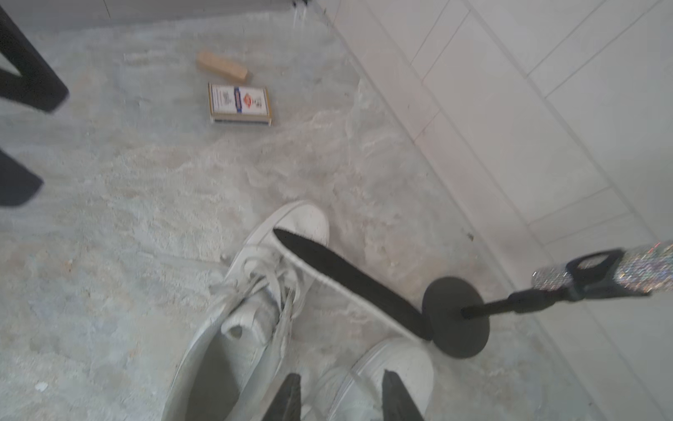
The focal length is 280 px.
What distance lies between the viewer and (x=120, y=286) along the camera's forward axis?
320mm

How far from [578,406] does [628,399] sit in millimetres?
68

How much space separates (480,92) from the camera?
17.73 inches

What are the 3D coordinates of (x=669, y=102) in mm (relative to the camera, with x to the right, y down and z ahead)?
(360, -109, 305)

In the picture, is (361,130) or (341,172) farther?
(361,130)

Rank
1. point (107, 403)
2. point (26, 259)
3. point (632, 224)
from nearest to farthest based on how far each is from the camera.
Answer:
point (107, 403) < point (26, 259) < point (632, 224)

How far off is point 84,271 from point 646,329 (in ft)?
2.359

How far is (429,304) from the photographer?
0.418 m

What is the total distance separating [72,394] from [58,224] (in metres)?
0.175

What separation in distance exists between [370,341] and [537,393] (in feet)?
0.964

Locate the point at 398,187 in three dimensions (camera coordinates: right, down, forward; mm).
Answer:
(112, -37, 511)

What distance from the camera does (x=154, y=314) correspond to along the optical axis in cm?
31.9

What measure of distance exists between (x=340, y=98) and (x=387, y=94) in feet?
0.342

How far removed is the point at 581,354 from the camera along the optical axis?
0.450 m

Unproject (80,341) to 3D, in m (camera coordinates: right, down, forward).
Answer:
(-0.265, 0.126, 0.289)

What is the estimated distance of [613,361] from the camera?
41.8 centimetres

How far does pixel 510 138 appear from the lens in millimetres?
440

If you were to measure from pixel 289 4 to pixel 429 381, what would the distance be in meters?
0.716

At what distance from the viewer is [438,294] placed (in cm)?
43.0

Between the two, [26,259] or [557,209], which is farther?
[557,209]

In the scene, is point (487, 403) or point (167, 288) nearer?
point (167, 288)

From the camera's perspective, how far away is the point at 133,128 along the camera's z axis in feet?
1.329

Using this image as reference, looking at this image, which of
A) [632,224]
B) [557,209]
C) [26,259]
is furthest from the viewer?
[557,209]
